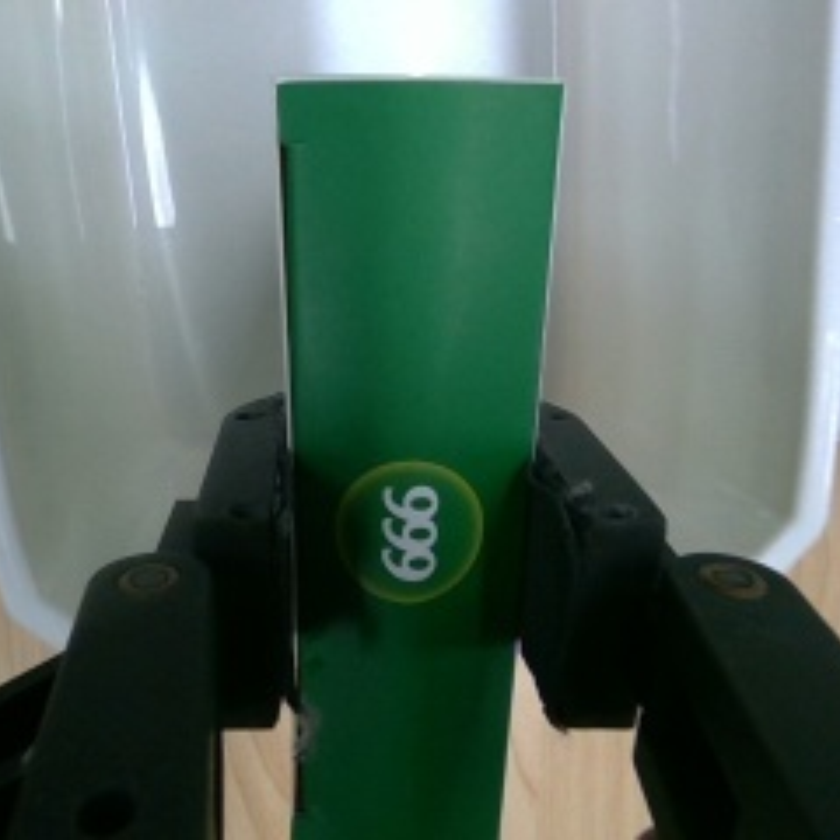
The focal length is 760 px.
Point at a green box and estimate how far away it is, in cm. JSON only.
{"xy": [418, 316], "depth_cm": 8.3}
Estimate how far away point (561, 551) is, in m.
0.082
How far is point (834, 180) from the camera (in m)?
0.150
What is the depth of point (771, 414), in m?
0.169
